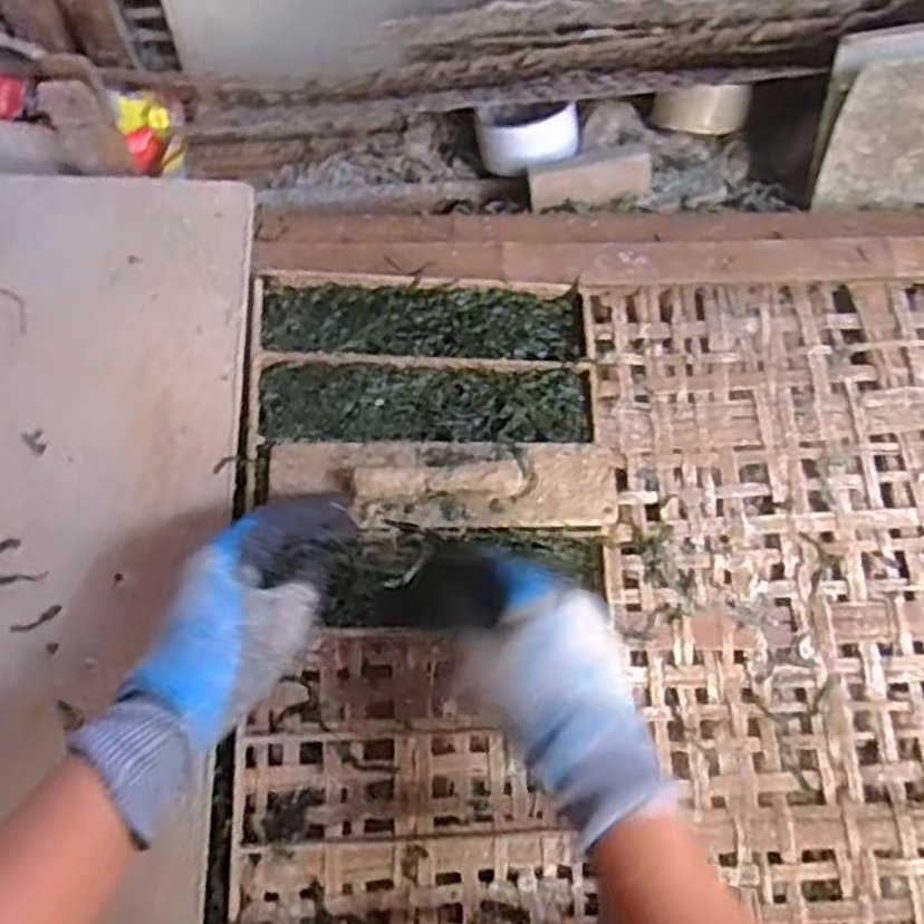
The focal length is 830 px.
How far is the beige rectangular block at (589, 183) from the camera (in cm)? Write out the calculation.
Endpoints: (528, 190), (651, 170)
Actual span: about 10.1 cm
Apparent span = sqrt((651 - 528)^2 + (190 - 170)^2) = 125 px
Distance = focal length * actual span / apparent span = 830 * 10.1 / 125 = 67.1 cm
